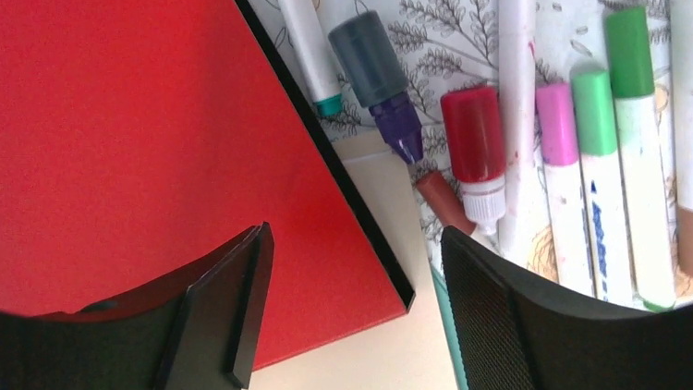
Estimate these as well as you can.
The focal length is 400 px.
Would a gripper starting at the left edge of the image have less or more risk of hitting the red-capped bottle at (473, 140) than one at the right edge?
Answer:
Less
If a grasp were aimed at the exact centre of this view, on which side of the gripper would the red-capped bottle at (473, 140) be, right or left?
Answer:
Right
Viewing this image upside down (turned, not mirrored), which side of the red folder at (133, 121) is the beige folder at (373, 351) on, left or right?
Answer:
Left
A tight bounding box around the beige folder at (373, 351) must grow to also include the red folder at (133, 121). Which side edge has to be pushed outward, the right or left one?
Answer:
Left
